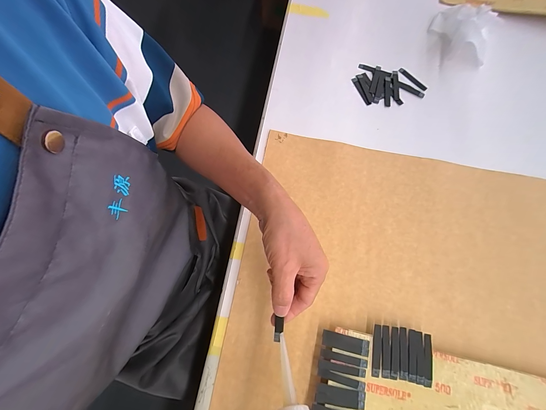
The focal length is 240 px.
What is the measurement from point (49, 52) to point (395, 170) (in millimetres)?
419

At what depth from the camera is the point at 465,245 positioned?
359mm

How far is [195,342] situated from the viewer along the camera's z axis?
448 millimetres

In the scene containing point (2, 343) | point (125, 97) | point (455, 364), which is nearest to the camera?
point (2, 343)

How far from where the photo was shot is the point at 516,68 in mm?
443

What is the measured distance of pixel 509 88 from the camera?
0.450m

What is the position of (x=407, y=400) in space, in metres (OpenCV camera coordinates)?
(0.163, 0.237, 0.293)

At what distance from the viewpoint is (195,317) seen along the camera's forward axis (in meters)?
0.448

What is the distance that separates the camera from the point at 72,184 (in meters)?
0.176

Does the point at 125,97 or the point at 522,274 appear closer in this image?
the point at 125,97

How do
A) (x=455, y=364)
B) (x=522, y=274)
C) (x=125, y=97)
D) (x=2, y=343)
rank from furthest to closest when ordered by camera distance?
(x=522, y=274) > (x=455, y=364) > (x=125, y=97) > (x=2, y=343)

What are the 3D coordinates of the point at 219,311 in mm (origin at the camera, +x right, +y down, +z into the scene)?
(-72, 144, 329)

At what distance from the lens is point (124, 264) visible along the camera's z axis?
0.739ft

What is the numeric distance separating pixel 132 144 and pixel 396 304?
0.380 m

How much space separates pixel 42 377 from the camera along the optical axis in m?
0.177

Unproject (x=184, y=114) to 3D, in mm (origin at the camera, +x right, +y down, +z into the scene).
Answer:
(-116, -118, 317)

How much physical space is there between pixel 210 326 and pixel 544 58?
0.784m

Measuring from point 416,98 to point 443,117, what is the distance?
68mm

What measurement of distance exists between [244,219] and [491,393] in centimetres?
38.0

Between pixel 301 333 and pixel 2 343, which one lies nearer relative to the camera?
pixel 2 343

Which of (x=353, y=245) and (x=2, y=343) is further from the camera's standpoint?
(x=353, y=245)

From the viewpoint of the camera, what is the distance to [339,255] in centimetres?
35.5

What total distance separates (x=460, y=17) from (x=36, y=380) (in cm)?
69.1
